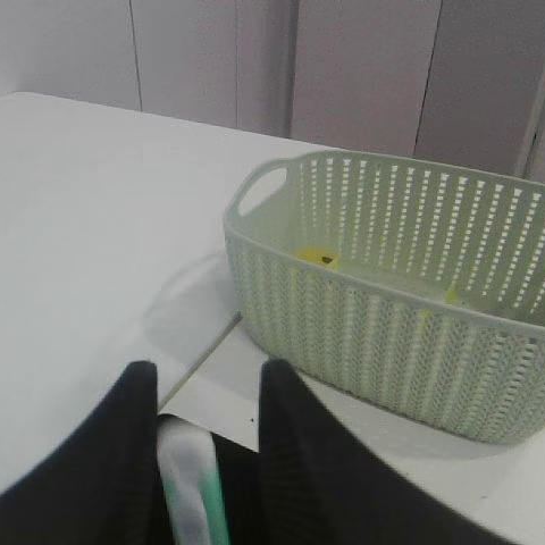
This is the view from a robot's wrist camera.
**Question:** Looking at the image, how far left or right of the fingertips is the basket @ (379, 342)? I need it in inches.
**Answer:** right 3.6 inches

**Question:** remaining end effector advance to the basket? I need it in inches.
**Answer:** 6.0 inches

